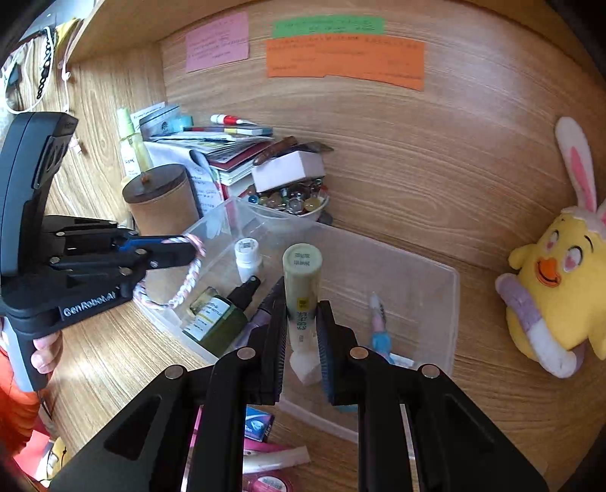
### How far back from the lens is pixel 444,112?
7.6 inches

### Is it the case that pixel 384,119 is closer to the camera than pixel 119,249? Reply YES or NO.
NO

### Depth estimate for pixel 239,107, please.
12.4 inches

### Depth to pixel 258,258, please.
9.3 inches

